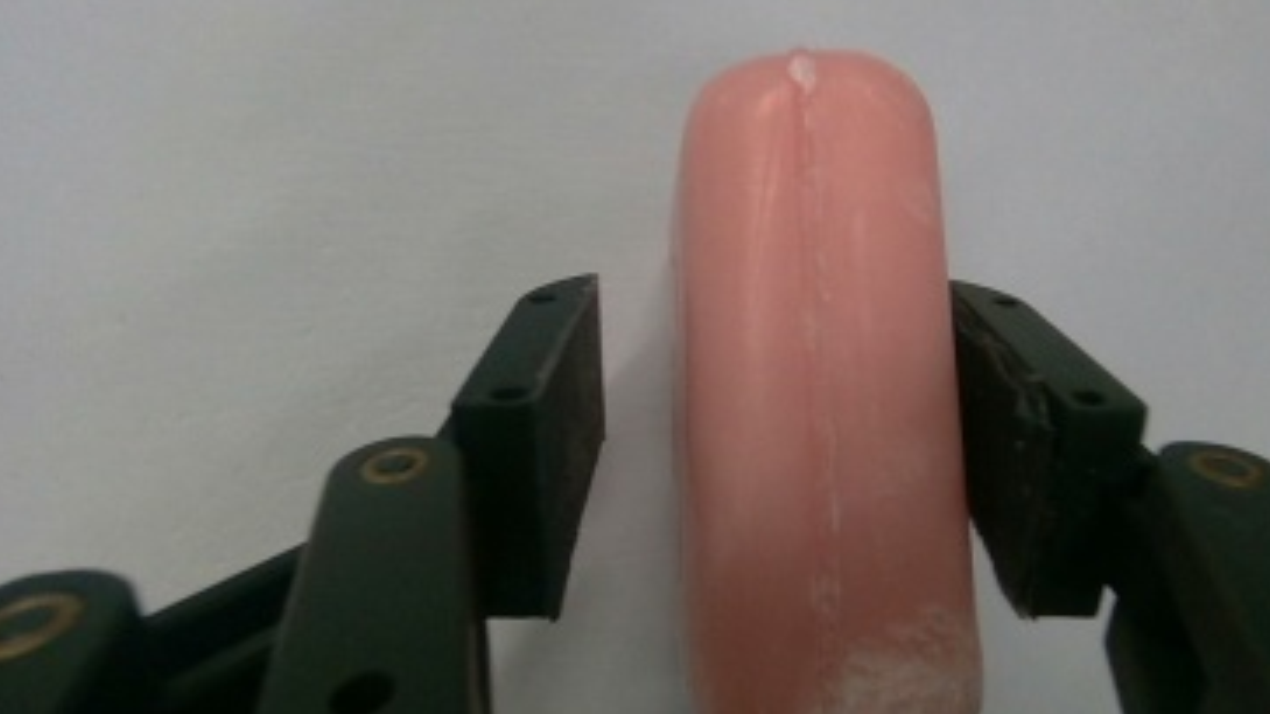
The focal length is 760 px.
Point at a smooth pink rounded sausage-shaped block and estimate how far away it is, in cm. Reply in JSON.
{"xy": [834, 659], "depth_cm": 6.7}
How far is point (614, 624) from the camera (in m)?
0.121
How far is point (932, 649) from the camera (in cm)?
6.7
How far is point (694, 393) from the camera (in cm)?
7.6
